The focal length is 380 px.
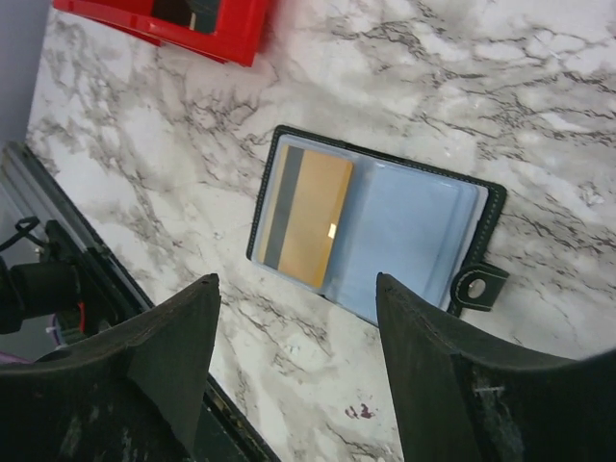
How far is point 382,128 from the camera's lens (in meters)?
0.23

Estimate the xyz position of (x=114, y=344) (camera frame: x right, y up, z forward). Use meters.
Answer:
(-0.043, -0.024, 0.081)

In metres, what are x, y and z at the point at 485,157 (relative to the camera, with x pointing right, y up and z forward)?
(0.093, 0.041, 0.201)

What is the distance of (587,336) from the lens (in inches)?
7.09

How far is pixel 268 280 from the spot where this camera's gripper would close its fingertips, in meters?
0.15

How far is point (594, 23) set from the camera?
17.2cm

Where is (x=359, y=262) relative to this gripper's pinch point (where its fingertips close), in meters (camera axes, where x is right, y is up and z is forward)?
(0.036, 0.002, 0.088)

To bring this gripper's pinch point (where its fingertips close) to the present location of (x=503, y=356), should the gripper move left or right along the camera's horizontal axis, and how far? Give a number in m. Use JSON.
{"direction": "right", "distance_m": 0.041}

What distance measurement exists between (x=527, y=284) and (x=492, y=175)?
0.195ft

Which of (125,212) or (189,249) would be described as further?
(125,212)

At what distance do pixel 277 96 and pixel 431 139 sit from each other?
0.398 feet

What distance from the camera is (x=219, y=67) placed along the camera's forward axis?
310mm

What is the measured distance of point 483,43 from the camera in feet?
0.65

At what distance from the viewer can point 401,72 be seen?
224 millimetres

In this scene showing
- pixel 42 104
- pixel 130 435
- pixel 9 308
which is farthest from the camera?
pixel 42 104

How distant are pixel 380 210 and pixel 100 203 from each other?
35.1cm

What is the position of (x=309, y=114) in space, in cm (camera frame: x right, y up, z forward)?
(-0.1, 8.3, 26.3)

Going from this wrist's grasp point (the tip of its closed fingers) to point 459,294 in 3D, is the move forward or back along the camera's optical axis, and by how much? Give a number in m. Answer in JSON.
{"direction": "forward", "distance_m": 0.022}

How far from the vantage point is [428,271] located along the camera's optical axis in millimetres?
213

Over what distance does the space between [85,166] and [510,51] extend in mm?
452

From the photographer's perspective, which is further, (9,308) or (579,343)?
(9,308)

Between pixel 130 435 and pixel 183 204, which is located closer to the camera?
pixel 130 435

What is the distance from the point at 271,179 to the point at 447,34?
0.14 m

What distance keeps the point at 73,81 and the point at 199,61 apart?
0.23m

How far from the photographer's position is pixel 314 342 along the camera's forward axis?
273mm

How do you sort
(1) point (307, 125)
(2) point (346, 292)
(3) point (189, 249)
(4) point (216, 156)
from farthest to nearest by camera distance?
(3) point (189, 249) → (4) point (216, 156) → (1) point (307, 125) → (2) point (346, 292)

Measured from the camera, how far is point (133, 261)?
400 mm
